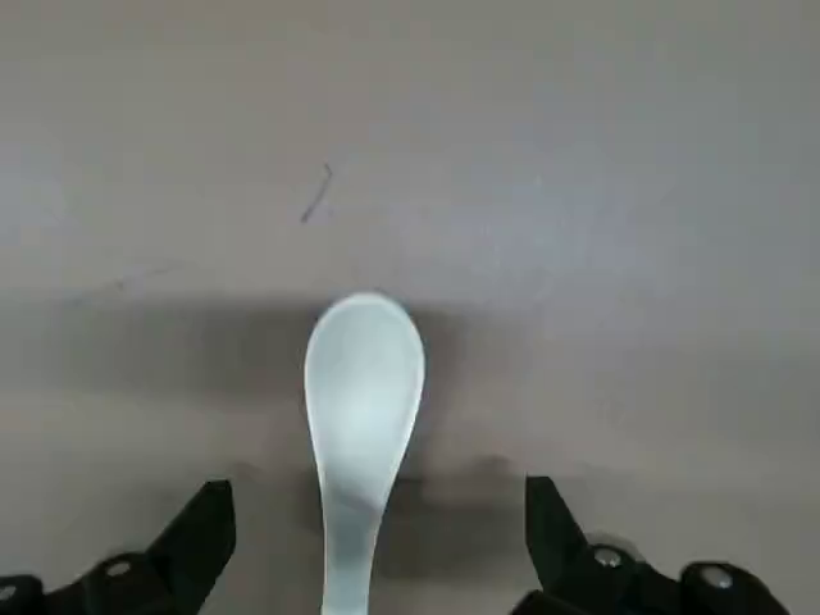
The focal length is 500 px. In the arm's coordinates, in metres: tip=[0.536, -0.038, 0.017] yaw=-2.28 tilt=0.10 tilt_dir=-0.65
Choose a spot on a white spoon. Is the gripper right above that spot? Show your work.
White spoon: pixel (365, 351)
Going straight down, the gripper lands at: (384, 483)
Error right in the picture ≈ -0.005 m
Error up in the picture ≈ 0.042 m
Picture right, in the arm's axes = (cos(yaw), sin(yaw)) = (cos(-2.28), sin(-2.28)) = (-0.651, -0.759)
Picture up, in the arm's axes = (-sin(yaw), cos(yaw)) = (0.759, -0.651)
Move = error right × picture right + error up × picture up = -0.005 × (-0.651, -0.759) + 0.042 × (0.759, -0.651) = (0.035, -0.024) m
Goal = tip + move = (0.536, -0.038) + (0.035, -0.024) = (0.571, -0.062) m
Length of the move = √(0.035² + (-0.024)²) = 0.042 m
Lined up (within 0.02 m)? 0.042 ≥ 0.02, so no
